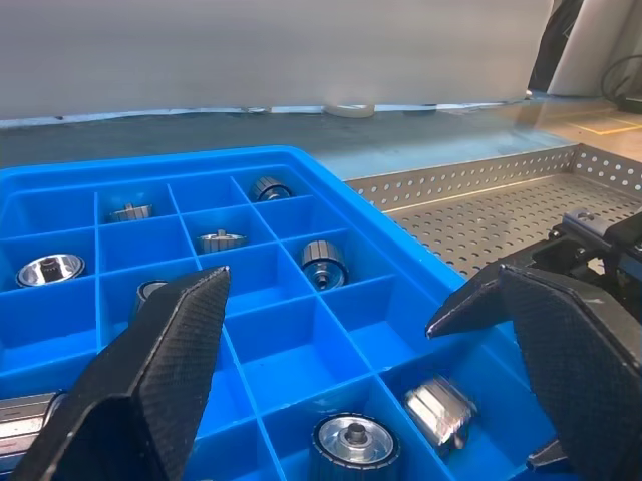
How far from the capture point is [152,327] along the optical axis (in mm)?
69

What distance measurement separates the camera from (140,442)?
6.0 centimetres

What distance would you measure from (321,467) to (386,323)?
0.110 meters

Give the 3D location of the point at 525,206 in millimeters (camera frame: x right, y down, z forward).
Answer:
(224, -40, 429)

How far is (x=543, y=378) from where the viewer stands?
81 millimetres

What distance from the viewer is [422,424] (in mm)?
161

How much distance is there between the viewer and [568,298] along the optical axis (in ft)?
0.250

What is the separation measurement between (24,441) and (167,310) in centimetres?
11.1

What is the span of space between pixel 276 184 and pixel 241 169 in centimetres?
3.3

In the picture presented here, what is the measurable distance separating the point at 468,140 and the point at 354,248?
0.454 m

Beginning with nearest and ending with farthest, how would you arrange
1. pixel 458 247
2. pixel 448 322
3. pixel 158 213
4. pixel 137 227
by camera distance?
pixel 448 322 < pixel 137 227 < pixel 158 213 < pixel 458 247

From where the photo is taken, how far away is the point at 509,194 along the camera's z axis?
0.457 meters

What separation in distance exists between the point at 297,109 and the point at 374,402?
0.586m

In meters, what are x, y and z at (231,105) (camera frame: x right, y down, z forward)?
(-0.143, -0.218, 0.618)

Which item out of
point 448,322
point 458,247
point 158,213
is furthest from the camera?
point 458,247

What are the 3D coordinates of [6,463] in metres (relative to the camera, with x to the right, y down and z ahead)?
(-0.106, 0.074, 0.130)

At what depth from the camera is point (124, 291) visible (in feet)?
0.708

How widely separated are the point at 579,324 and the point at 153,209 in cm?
28.9

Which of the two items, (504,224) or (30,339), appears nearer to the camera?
(30,339)

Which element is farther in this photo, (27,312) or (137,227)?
(137,227)

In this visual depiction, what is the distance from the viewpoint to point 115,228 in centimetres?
25.1

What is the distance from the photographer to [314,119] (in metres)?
0.659

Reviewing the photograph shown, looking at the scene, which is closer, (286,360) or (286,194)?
(286,360)
